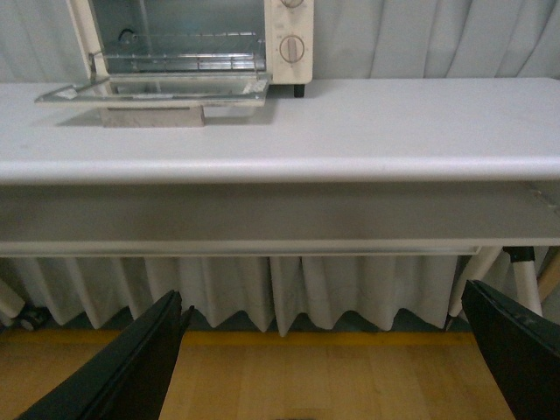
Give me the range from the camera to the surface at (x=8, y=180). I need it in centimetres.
approximately 36.2 centimetres
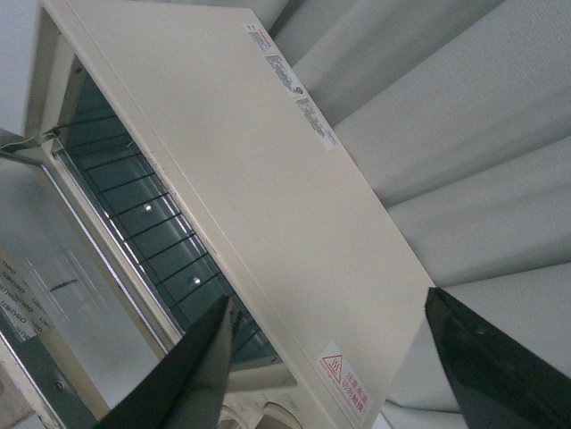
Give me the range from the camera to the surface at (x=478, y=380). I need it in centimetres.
approximately 7.5 centimetres
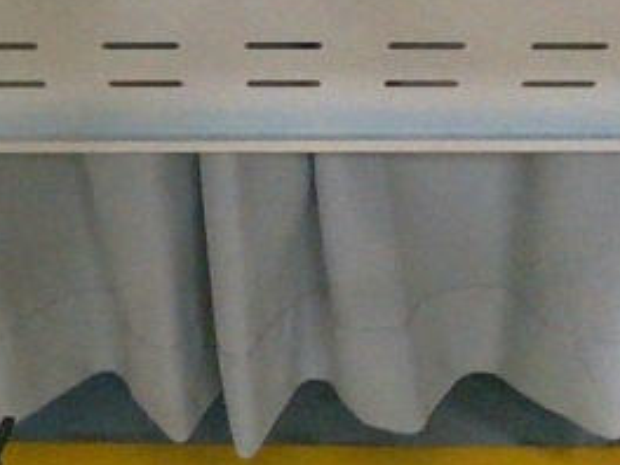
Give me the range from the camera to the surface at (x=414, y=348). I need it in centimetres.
approximately 77.4 centimetres
